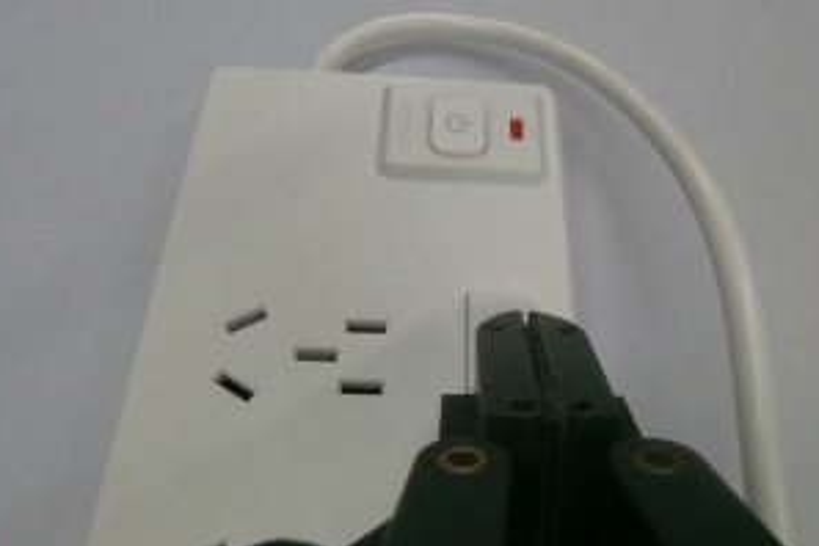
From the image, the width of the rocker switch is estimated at 13 millimeters.
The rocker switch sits 139 millimeters from the camera.
